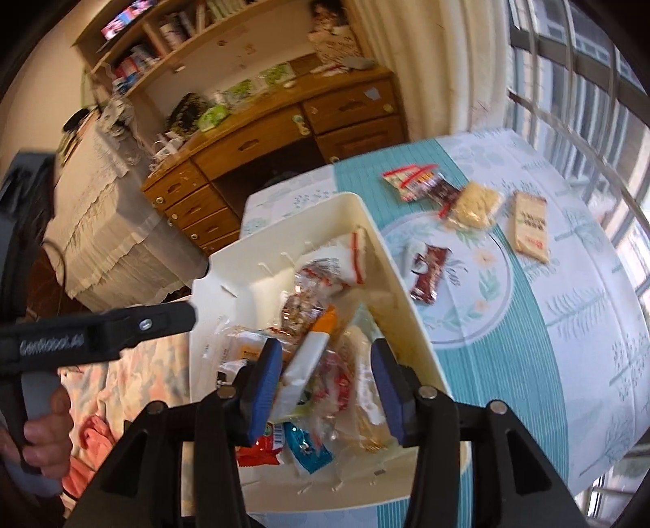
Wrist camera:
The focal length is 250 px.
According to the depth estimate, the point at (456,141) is 0.407 m from the camera.
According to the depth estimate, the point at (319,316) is 0.267 m from the camera.
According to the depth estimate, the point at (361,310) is 0.225 m from the camera.
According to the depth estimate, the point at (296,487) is 0.205 m from the camera.
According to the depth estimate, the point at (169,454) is 0.052 m from the camera.
